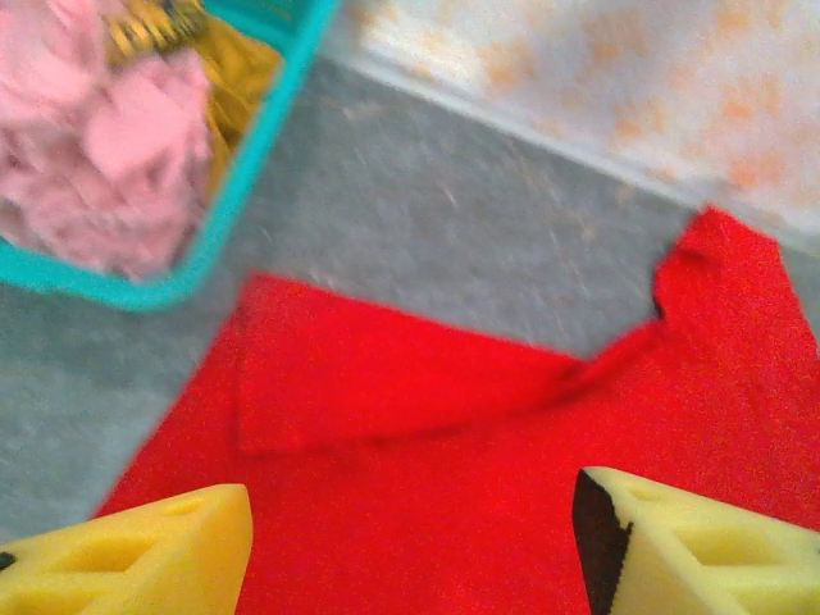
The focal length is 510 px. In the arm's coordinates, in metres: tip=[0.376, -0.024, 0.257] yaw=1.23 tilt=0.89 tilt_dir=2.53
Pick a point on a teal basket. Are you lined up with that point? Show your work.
Teal basket: at (263, 135)
Going straight down, the gripper lands at: (290, 510)
Gap right in the image ≈ -0.039 m
Gap up in the image ≈ 0.192 m
Image right, in the arm's axes = (cos(yaw), sin(yaw)) = (cos(1.23), sin(1.23)) = (0.334, 0.942)
Image up, in the arm's axes = (-sin(yaw), cos(yaw)) = (-0.942, 0.334)
Move = gap right × image right + gap up × image up = -0.039 × (0.334, 0.942) + 0.192 × (-0.942, 0.334) = (-0.194, 0.027) m
New position = tip + move = (0.376, -0.024) + (-0.194, 0.027) = (0.182, 0.003) m
Length of the move = √((-0.194)² + 0.027²) = 0.196 m
Lined up (within 0.02 m)? 0.196 ≥ 0.02, so no
